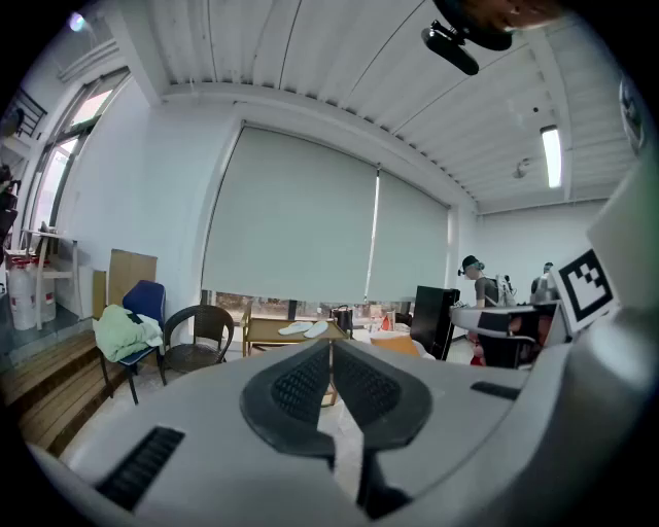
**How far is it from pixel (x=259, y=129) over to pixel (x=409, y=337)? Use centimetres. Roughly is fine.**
It comes to 290cm.

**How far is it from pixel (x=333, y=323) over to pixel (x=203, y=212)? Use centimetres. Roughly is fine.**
It comes to 146cm.

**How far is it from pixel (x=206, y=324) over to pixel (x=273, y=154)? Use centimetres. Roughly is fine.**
It comes to 176cm.

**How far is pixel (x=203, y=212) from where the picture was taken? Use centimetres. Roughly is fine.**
It's roughly 110cm from the lens.

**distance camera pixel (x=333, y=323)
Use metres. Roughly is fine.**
Close to 1.23m.

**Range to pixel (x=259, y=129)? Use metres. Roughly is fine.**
Roughly 1.36m from the viewpoint.

